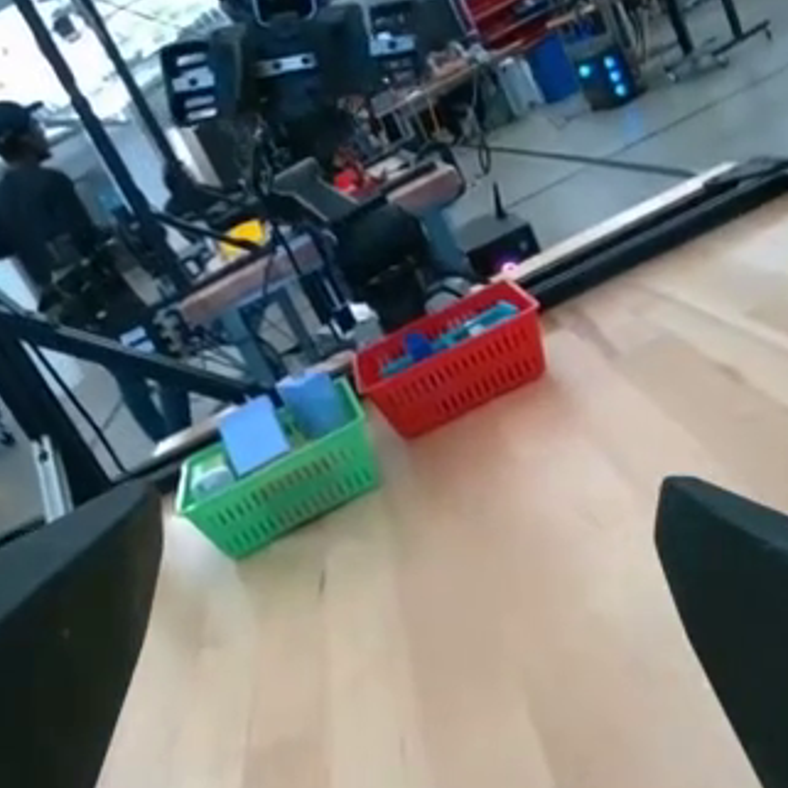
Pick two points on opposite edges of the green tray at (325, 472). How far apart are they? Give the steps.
Actual size ≈ 14.1 cm
Edge pixels: (193, 520), (367, 429)
Size in the image = sqrt((367 - 193)^2 + (520 - 429)^2) = 196 px
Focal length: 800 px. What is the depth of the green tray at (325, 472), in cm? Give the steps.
Distance = focal length * actual size / size in the image = 800 * 14.1 / 196 = 57.6 cm
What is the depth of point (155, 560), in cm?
10.5
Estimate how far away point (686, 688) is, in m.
0.31
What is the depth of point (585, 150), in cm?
490.0
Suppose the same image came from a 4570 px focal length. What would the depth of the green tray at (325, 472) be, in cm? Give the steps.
Distance = focal length * actual size / size in the image = 4570 * 14.1 / 196 = 328.8 cm
